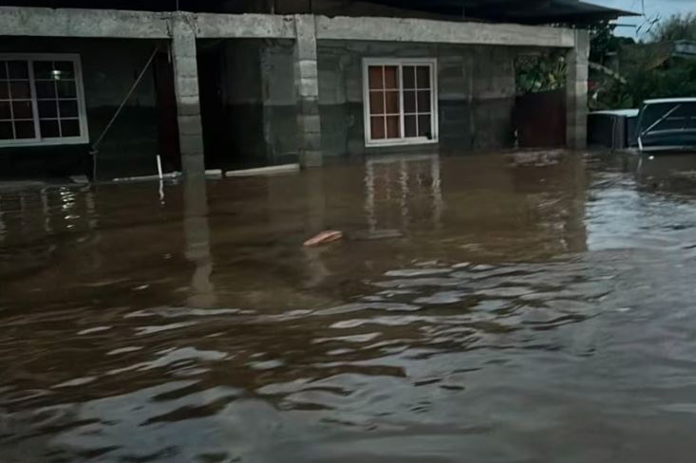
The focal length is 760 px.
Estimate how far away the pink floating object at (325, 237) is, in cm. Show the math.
Opposite edges: (302, 243), (342, 232)
Physical size ≈ 37.6 cm
Apparent size = √((342 - 302)² + (243 - 232)²) = 41 px
Depth = focal length × physical size / apparent size = 760 × 37.6 / 41 = 697.0 cm
